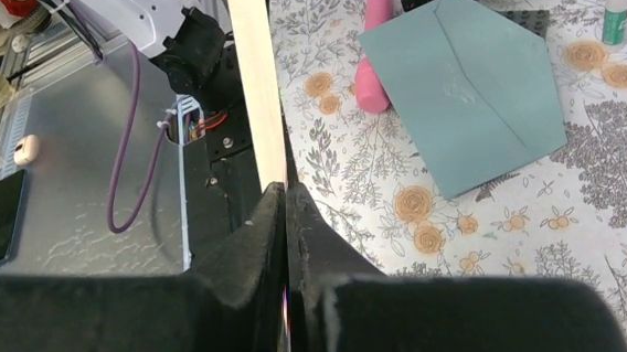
### Quick check: the envelope at (459, 62) wider than 8.7 centimeters? (yes/no)
yes

